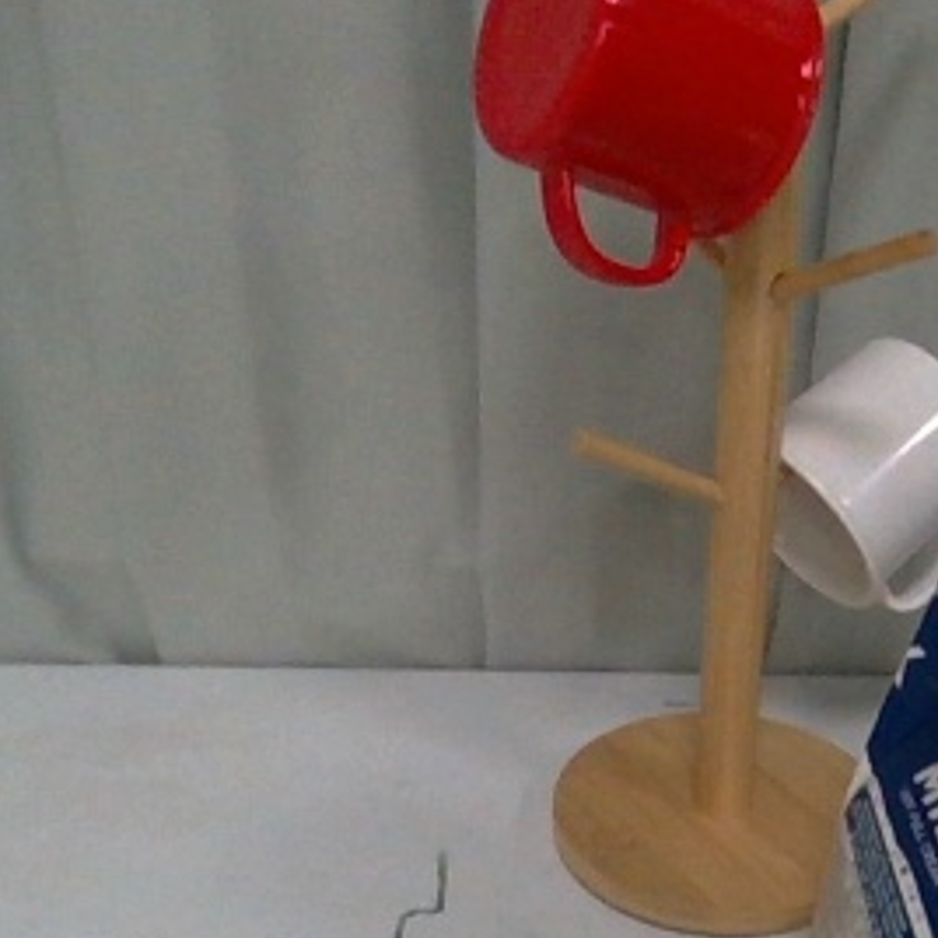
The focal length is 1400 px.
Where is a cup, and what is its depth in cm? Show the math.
Location: (652, 64)
Opposite edges: (478, 47), (795, 160)
Apparent size = sqrt((795 - 478)**2 + (160 - 47)**2) = 337 px
True size ~ 8.9 cm
Distance from the camera = focal length * true size / apparent size = 1400 * 8.9 / 337 = 37.0 cm
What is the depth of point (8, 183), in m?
0.49
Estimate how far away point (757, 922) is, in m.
0.47
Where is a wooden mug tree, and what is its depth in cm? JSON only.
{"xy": [691, 817], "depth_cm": 51.7}
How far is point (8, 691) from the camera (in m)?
0.60
